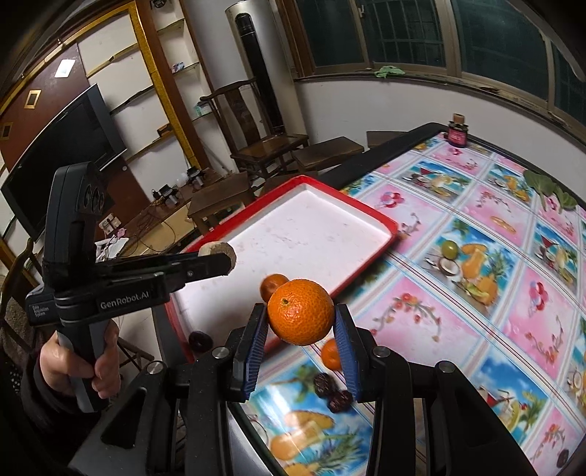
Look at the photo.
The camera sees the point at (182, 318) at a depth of 0.27 meters.
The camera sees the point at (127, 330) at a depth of 1.25 meters.
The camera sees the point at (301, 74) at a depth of 1.56 meters.
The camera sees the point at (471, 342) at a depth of 0.18 meters.
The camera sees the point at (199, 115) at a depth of 1.53 meters.
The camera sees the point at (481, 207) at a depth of 0.29 meters.
